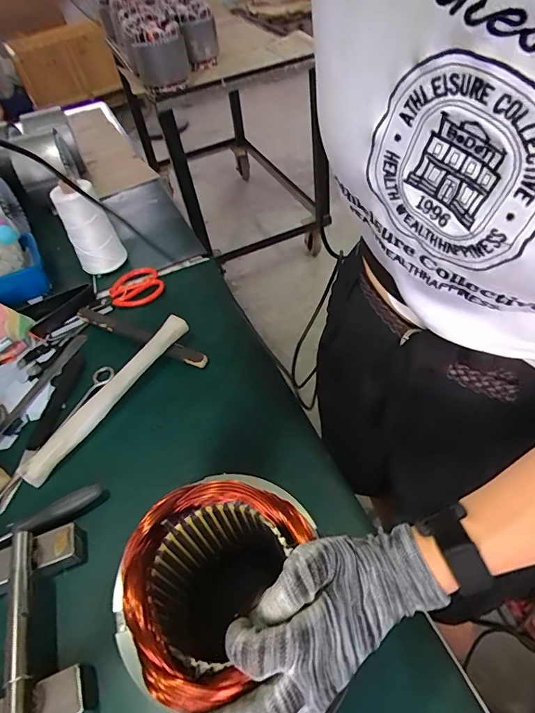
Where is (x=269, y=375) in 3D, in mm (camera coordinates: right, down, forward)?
(4, 28, 617)

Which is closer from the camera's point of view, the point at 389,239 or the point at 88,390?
the point at 389,239

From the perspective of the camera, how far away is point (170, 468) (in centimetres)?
53.3

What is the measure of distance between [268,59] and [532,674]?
1986mm

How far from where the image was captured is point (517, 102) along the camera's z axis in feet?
0.514

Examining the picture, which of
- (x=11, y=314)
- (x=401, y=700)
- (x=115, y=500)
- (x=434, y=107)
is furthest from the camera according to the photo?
(x=11, y=314)

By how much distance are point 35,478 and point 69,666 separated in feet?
0.702

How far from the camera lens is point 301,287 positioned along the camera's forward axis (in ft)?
5.982

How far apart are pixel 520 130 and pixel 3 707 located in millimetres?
545

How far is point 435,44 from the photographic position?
16.7 cm

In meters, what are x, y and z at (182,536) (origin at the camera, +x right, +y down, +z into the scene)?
(-0.067, 0.143, 0.330)

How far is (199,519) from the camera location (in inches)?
13.17

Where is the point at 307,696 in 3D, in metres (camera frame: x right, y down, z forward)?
(0.023, 0.195, 0.238)

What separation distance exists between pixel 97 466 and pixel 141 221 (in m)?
0.635

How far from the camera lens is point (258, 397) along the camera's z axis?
23.19 inches

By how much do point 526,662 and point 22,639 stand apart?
991mm

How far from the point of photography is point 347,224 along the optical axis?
194.3 centimetres

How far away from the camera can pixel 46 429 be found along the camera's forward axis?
579 millimetres

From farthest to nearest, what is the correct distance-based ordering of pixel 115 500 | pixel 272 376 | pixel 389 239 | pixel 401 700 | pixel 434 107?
pixel 272 376 → pixel 115 500 → pixel 401 700 → pixel 389 239 → pixel 434 107

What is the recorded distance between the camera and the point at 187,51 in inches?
54.32

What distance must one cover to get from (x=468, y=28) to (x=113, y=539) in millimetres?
530

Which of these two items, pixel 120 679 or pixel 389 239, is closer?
pixel 389 239

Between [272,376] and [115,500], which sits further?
[272,376]
